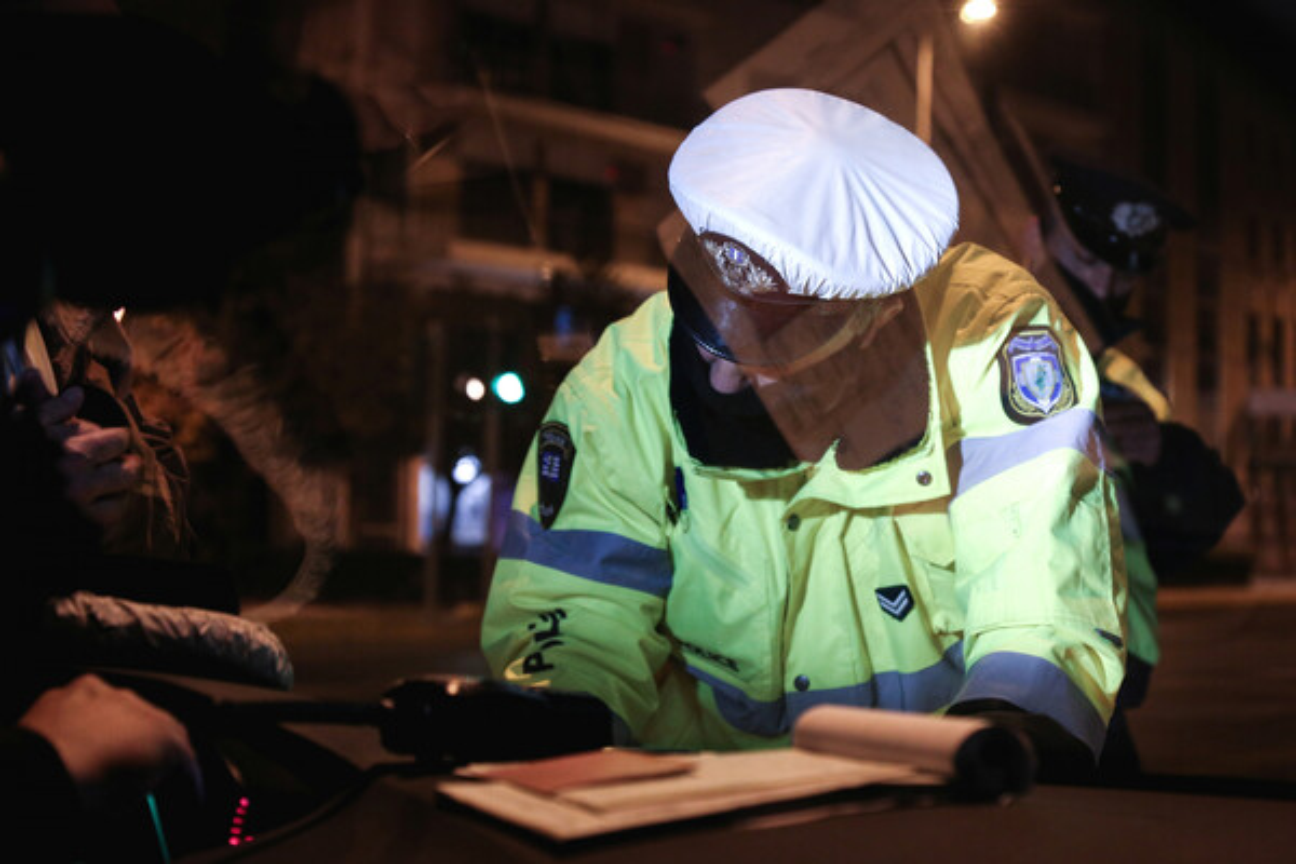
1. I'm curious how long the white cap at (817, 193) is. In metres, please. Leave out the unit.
0.29
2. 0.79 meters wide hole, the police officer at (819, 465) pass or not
yes
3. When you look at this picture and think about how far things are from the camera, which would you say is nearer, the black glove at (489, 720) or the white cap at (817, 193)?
black glove
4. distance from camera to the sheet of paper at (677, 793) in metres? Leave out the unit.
1.45
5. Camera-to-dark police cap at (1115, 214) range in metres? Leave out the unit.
2.89
